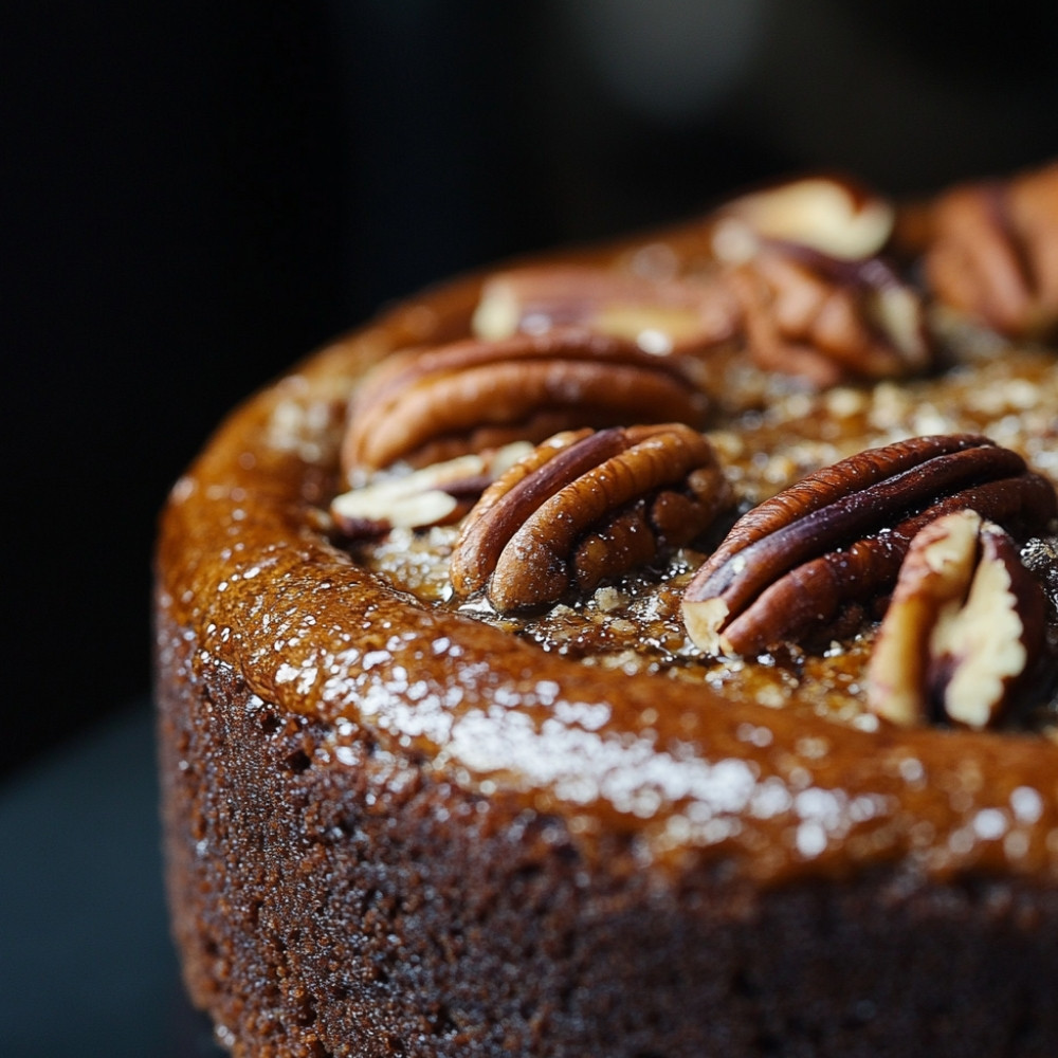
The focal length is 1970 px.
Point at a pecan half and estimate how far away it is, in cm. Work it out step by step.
Pixel: (510, 395)
Edge pixels: (348, 420), (681, 372)
Size in the image = sqrt((681 - 348)^2 + (420 - 372)^2) = 336 px
Real size ≈ 2.9 cm
Depth = focal length * real size / size in the image = 1970 * 2.9 / 336 = 17.0 cm
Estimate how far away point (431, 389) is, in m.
0.168
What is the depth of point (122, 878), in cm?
19.6
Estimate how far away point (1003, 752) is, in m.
0.129
